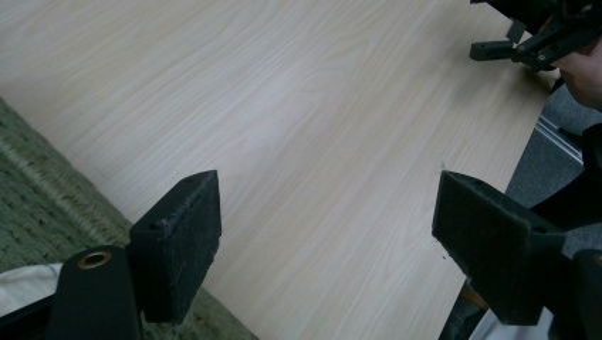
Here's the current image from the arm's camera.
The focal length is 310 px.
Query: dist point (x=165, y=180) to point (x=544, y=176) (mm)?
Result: ~1309mm
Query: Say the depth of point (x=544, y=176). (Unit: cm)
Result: ~111.3cm
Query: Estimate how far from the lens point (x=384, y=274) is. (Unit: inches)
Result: ~11.5in
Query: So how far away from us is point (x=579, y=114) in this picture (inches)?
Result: ~49.8in
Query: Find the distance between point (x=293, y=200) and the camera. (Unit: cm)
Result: ~29.7cm
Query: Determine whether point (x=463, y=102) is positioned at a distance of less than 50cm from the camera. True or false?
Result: true
